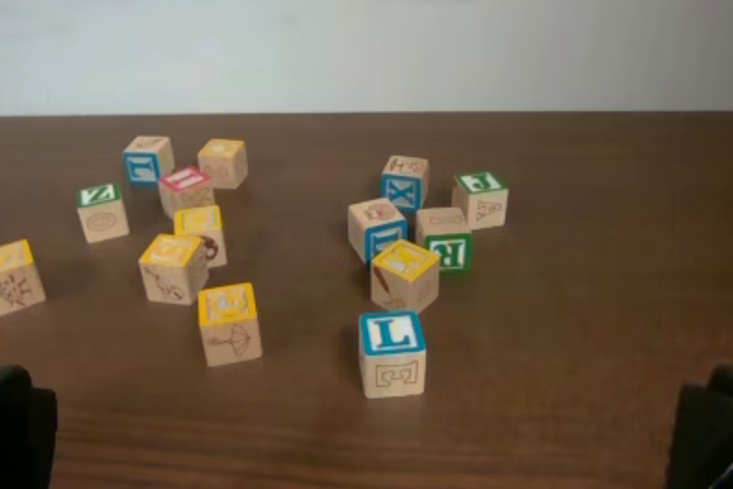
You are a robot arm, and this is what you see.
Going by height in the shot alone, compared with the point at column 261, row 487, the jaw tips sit higher.
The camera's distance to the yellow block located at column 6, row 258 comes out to 381 millimeters.
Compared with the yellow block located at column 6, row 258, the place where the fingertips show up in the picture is lower.
